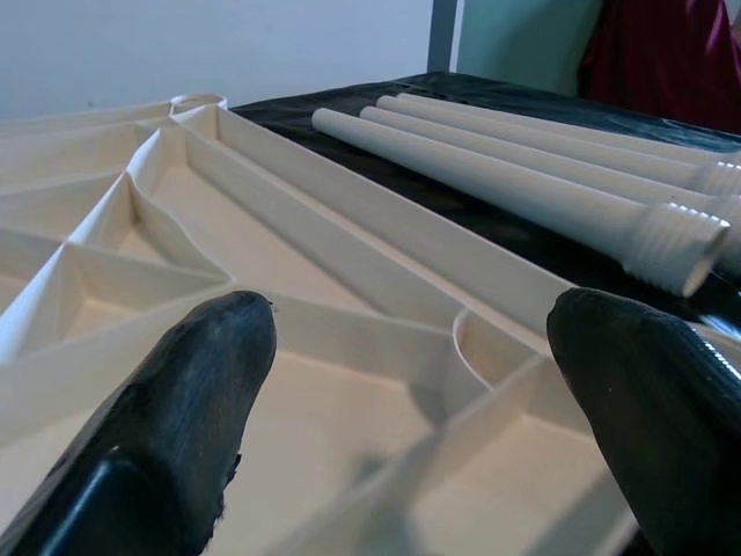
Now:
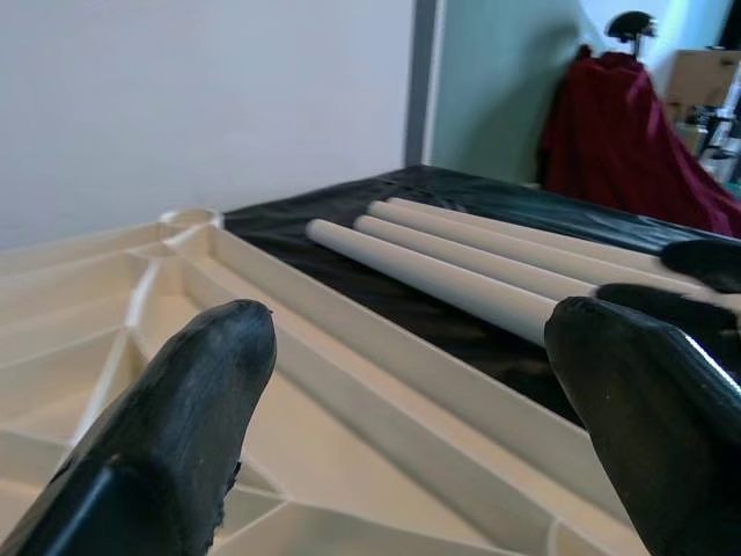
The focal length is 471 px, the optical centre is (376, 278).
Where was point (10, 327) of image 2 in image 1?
[29, 174]
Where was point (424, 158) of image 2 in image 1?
[451, 66]
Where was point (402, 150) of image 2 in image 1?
[428, 59]
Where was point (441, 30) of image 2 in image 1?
out of view
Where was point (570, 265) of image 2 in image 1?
[561, 144]
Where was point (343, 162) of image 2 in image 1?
[364, 67]
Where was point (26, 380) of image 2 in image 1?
[36, 206]
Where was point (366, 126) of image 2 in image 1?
[389, 30]
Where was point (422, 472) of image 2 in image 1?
[364, 281]
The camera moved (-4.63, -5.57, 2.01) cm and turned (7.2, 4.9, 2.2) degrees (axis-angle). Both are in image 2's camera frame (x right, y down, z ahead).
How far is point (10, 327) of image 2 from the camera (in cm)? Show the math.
Match in image 1: (29, 174)
Lens distortion: small
With the camera's turn undone = (29, 174) rotated by (-7.2, -4.9, -2.2) degrees = (-33, 244)
Shift in y = 244 − 327 = -83 px
Pixels from centre = 244 − 278 = -34 px
Depth = (focal length × move down − pixels from centre × move ahead) ÷ shift = (471 × (-5.57) − (-34) × 2.01) ÷ (-83) = (-2623.47 − (-68.34)) ÷ (-83) = -2555.13 ÷ (-83) = 30.8 cm
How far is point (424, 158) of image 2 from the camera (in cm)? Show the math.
Match in image 1: (451, 66)
Lens distortion: small
With the camera's turn undone = (451, 66) rotated by (-7.2, -4.9, -2.2) degrees = (401, 133)
Shift in y = 133 − 158 = -25 px
Pixels from centre = 133 − 278 = -145 px
Depth = (focal length × move down − pixels from centre × move ahead) ÷ shift = (471 × (-5.57) − (-145) × 2.01) ÷ (-25) = (-2623.47 − (-291.45)) ÷ (-25) = -2332.02 ÷ (-25) = 93.3 cm
